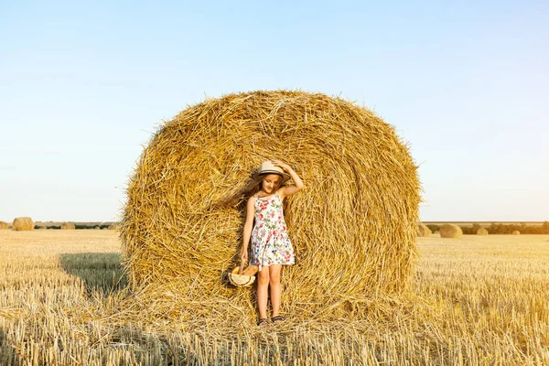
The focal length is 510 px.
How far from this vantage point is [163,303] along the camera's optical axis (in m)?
5.05

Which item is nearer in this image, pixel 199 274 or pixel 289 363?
pixel 289 363

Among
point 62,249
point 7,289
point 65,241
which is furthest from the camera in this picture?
point 65,241

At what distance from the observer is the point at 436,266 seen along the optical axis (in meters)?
9.38

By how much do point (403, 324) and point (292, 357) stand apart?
5.09ft

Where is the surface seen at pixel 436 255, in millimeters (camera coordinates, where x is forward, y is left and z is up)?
(12070, -3880, -1738)

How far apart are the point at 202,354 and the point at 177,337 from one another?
553mm

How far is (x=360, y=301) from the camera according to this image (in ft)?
16.6

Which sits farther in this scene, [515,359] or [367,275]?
[367,275]

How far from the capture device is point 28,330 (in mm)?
4164

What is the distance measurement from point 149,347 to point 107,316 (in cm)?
125

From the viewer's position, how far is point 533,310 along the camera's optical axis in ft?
17.0

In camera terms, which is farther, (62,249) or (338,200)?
(62,249)

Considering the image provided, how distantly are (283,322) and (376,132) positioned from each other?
2.21 m

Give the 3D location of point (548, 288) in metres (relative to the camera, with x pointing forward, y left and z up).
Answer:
(6.68, -3.62, -1.40)

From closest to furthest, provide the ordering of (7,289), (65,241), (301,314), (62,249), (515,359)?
(515,359) < (301,314) < (7,289) < (62,249) < (65,241)

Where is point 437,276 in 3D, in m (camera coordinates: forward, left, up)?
(7.88, -2.55, -1.46)

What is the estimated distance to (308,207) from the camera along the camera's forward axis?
5.27 m

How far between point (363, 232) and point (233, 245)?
1.36 metres

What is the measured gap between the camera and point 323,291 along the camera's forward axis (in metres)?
5.14

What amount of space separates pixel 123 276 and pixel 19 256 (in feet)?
12.8

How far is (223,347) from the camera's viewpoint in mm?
3885

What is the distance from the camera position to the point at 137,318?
4.73 meters
